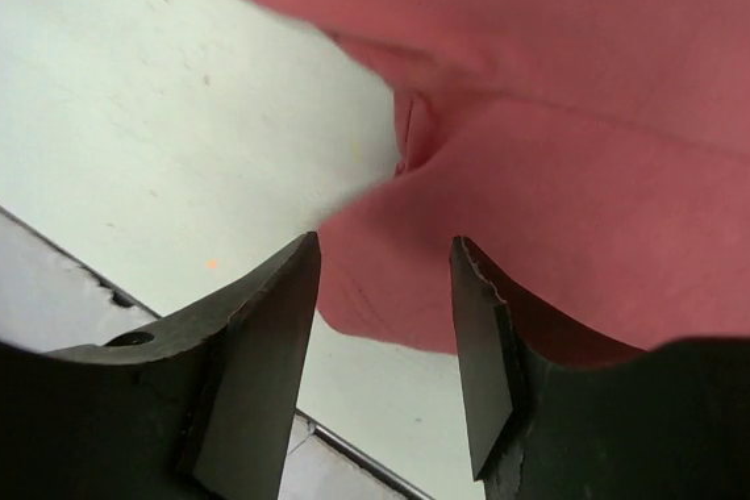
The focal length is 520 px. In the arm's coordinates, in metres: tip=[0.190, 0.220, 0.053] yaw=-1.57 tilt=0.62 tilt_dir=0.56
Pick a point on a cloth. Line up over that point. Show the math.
Cloth: at (594, 40)
Where the gripper would land: (420, 209)
Gap right in the picture: about 0.049 m
Gap up in the picture: about 0.058 m
Picture right, in the arm's axes = (cos(yaw), sin(yaw)) = (cos(-1.57), sin(-1.57)) = (0.001, -1.000)
Picture up, in the arm's axes = (-sin(yaw), cos(yaw)) = (1.000, 0.001)
Move = gap right * picture right + gap up * picture up = 0.049 * (0.001, -1.000) + 0.058 * (1.000, 0.001) = (0.058, -0.049) m
New position = tip + move = (0.190, 0.220) + (0.058, -0.049) = (0.248, 0.171) m
Length of the move = sqrt(0.058^2 + (-0.049)^2) = 0.076 m
Lined up before moving (within 0.02 m)? 0.076 >= 0.02, so no
